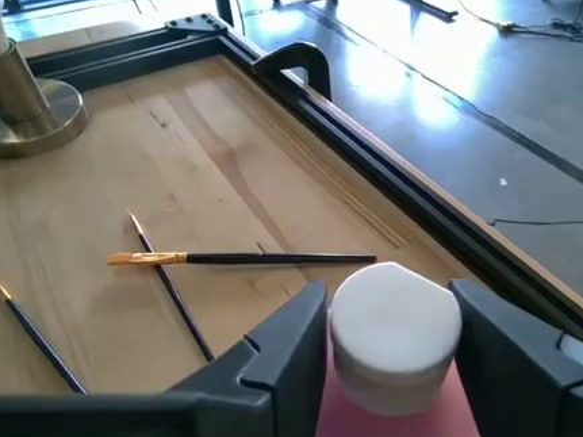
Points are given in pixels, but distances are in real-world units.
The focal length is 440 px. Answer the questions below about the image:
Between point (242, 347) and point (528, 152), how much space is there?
1.909 metres

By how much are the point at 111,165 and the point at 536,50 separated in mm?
2608

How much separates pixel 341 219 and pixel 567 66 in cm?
245.3

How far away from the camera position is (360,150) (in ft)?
1.210

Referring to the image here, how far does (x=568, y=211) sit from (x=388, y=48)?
1.441m

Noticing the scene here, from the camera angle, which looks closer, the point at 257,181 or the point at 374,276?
the point at 374,276

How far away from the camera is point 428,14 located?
9.003 feet

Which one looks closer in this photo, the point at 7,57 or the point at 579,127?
the point at 7,57

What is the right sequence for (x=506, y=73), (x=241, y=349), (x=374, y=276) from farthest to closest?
(x=506, y=73) → (x=374, y=276) → (x=241, y=349)

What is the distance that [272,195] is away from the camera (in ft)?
1.188

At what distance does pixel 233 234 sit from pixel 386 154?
5.46 inches

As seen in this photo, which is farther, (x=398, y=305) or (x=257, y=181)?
(x=257, y=181)

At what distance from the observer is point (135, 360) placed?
27.0 cm

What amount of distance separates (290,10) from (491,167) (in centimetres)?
190.6

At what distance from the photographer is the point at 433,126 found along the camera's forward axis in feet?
6.130

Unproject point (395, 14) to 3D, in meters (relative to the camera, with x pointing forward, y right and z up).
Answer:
(2.774, 0.678, 1.326)

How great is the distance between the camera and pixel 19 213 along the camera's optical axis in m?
0.374

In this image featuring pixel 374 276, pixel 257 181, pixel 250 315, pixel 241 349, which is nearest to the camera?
pixel 241 349

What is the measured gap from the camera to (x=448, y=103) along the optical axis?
1984 mm

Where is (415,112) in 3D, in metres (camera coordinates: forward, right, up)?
(1.948, 0.571, 0.483)

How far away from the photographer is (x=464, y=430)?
9.6 cm

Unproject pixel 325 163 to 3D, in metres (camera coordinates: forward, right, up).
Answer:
(0.387, 0.031, 0.049)

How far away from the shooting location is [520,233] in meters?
1.388
